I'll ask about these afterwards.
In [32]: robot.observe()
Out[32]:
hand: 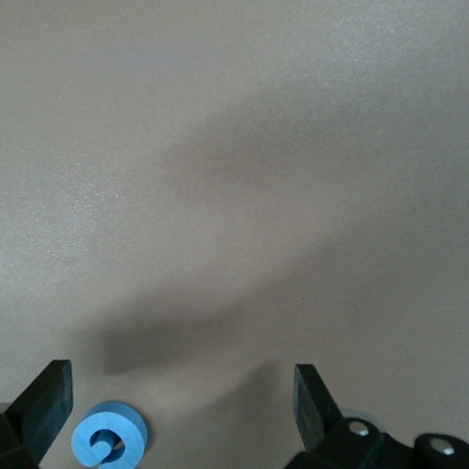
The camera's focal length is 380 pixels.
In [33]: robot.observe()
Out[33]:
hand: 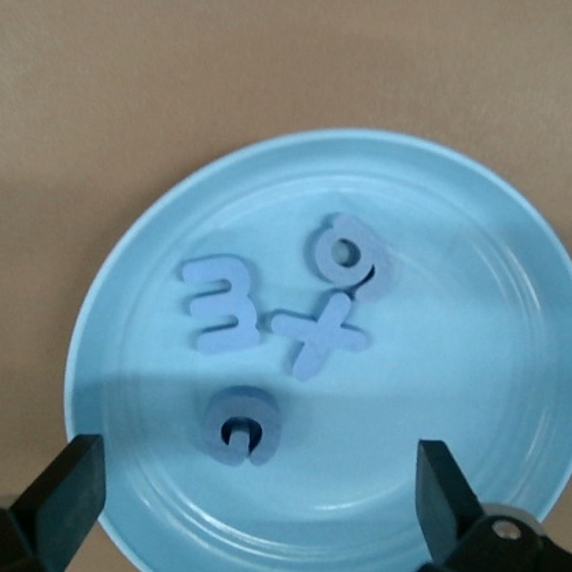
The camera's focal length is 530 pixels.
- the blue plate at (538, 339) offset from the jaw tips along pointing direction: 4.9 centimetres.
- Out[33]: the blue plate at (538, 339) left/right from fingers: 10.7 centimetres right.
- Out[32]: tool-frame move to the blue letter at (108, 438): 3.4 centimetres left; 2.7 centimetres down; 0.1 centimetres forward.
